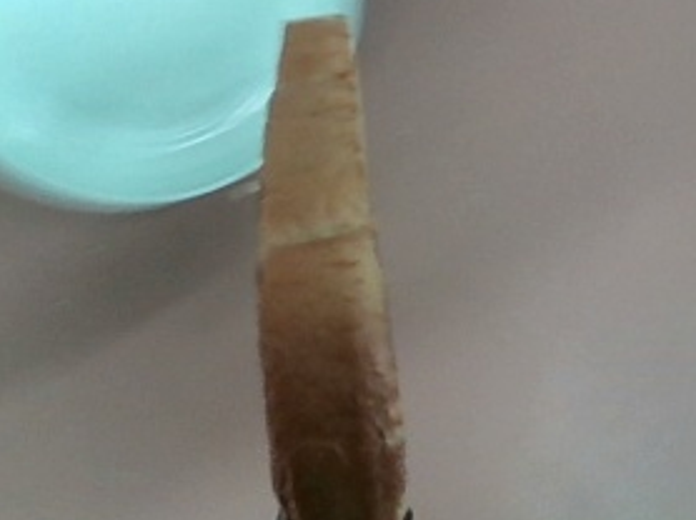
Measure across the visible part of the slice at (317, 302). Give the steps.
Physical span: about 1.6 cm
Opposite edges: (259, 309), (383, 295)
Apparent span = sqrt((383 - 259)^2 + (309 - 295)^2) = 125 px
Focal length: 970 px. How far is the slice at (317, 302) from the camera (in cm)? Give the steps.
Depth = focal length * physical span / apparent span = 970 * 1.6 / 125 = 12.4 cm
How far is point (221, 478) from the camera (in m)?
0.562
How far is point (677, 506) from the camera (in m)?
0.671
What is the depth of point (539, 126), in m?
0.528
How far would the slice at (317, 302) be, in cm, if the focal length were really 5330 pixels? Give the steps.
Depth = focal length * physical span / apparent span = 5330 * 1.6 / 125 = 68.2 cm
